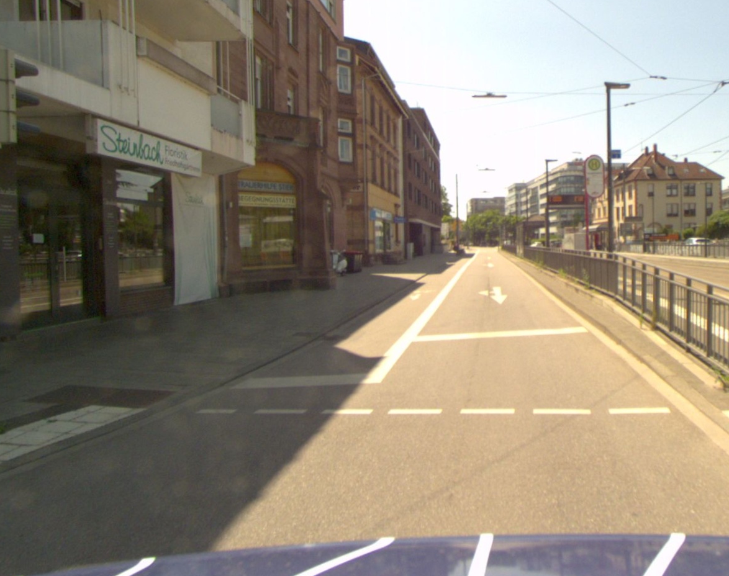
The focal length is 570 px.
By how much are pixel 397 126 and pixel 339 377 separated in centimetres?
4119

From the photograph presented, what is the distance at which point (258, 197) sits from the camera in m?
18.0

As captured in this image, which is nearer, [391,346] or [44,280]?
[391,346]

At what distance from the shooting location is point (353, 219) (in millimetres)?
35763

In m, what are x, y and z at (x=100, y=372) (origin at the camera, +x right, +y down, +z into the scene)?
(-3.29, 1.08, 8.45)

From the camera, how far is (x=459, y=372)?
7.32 meters

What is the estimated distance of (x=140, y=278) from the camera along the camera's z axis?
13.7 metres

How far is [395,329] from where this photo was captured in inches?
456

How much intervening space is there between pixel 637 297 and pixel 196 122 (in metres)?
8.64

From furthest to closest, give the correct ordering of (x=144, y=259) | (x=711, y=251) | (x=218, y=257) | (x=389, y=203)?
1. (x=389, y=203)
2. (x=711, y=251)
3. (x=218, y=257)
4. (x=144, y=259)

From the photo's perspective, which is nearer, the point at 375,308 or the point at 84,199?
the point at 84,199

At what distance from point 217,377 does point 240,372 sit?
1.15 feet

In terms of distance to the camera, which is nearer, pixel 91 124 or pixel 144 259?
pixel 91 124

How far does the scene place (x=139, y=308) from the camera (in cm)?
1317

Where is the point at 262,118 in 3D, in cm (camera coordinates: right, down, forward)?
(-281, -508, 1769)

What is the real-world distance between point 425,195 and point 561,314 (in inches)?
2099

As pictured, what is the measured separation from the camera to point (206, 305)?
15.6 m

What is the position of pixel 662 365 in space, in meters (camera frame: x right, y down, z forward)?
(3.67, 0.97, 6.38)

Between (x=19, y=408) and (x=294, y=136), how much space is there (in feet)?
42.8

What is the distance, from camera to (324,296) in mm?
17736

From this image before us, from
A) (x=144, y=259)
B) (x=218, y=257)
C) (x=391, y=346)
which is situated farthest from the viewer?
(x=218, y=257)

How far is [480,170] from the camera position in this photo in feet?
175

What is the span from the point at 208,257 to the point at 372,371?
8.98 metres
